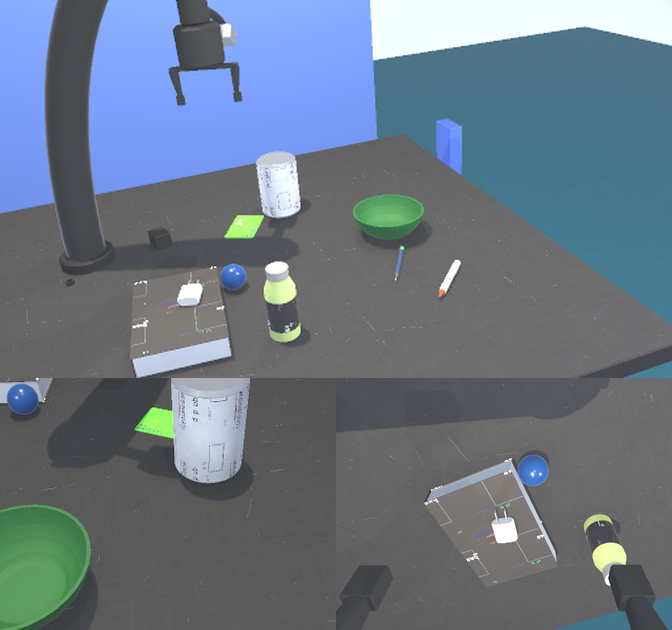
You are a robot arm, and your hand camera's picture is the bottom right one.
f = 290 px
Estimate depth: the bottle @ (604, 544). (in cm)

37.4 centimetres.

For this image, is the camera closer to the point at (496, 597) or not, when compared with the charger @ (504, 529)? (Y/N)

N.

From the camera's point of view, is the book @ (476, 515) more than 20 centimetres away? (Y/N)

Y.

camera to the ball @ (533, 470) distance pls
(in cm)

34.5 centimetres.

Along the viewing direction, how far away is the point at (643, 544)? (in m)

0.456 metres.

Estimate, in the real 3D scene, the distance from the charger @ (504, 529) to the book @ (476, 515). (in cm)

4.3 centimetres.

